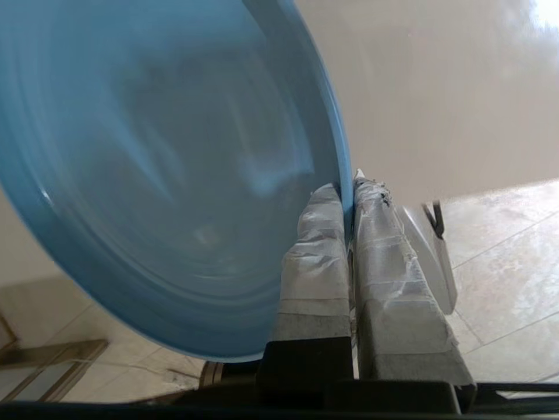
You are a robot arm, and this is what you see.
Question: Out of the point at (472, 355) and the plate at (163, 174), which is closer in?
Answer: the plate at (163, 174)

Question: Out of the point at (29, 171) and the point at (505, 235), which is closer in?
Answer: the point at (29, 171)

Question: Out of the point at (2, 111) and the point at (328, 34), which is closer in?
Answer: the point at (2, 111)

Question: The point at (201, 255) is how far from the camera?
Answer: approx. 0.208 m

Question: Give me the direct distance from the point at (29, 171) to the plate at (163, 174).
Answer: approx. 0.064 m

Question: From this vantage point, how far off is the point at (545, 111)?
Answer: approx. 0.216 m

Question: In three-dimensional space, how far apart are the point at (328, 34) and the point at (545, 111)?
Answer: approx. 0.146 m

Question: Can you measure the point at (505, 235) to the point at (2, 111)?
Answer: approx. 1.140 m

